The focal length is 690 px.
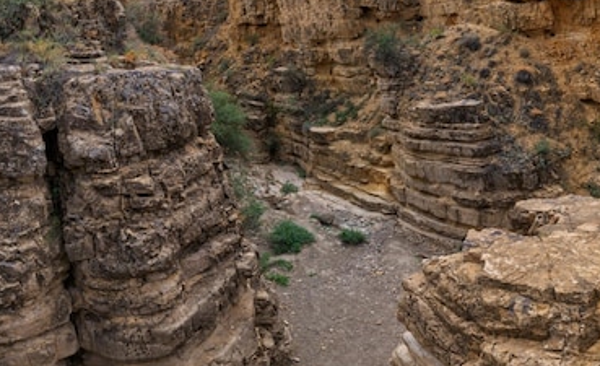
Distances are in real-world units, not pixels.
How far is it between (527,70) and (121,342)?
11935mm

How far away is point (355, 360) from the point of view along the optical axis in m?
11.4

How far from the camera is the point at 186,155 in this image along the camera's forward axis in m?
9.72

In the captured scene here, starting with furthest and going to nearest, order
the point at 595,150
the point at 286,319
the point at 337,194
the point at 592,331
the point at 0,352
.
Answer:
1. the point at 337,194
2. the point at 595,150
3. the point at 286,319
4. the point at 0,352
5. the point at 592,331

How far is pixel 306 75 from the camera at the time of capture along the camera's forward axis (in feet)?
72.4

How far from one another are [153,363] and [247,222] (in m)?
7.33

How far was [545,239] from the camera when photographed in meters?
6.23

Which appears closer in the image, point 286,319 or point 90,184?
point 90,184

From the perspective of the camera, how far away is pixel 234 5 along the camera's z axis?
82.3 feet

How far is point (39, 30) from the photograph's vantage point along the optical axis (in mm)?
10516

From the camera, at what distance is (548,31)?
1690 cm

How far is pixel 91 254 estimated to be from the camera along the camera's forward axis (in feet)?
28.7

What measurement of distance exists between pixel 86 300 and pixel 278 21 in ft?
54.6

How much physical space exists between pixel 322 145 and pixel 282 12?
5688 mm

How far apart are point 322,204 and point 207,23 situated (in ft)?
38.2

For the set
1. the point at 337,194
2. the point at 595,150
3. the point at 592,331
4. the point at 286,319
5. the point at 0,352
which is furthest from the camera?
the point at 337,194

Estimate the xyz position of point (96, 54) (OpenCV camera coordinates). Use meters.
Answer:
(-2.93, -1.86, 10.09)

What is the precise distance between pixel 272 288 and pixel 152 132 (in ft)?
14.0

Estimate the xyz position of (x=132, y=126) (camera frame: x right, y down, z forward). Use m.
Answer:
(-2.14, -0.73, 8.95)

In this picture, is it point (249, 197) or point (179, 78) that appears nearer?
point (179, 78)

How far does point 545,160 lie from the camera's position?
15285 millimetres

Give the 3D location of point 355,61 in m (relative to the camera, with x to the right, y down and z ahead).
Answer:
(1.68, -3.70, 20.64)

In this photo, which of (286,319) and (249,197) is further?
(249,197)
